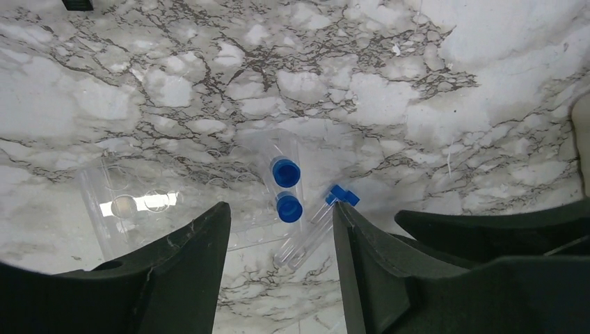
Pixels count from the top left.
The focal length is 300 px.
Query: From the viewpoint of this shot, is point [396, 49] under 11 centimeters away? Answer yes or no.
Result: No.
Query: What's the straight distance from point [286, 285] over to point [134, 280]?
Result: 22.9 centimeters.
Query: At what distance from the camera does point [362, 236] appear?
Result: 9.7 centimeters.
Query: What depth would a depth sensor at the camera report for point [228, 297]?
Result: 25.8 centimeters.
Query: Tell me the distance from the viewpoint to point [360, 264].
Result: 9.2 centimeters.
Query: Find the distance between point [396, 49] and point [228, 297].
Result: 24.9 centimeters.
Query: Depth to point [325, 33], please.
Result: 22.2 centimeters.
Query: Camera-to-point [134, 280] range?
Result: 5.8 centimeters.
